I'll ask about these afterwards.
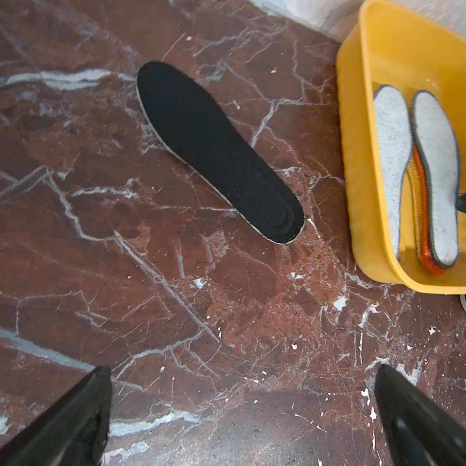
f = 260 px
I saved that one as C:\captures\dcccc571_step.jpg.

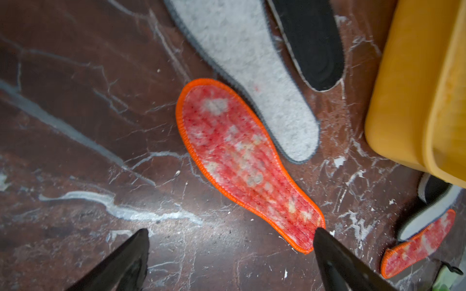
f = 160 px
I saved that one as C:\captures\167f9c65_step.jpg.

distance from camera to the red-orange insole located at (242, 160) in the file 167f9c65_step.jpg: 16cm
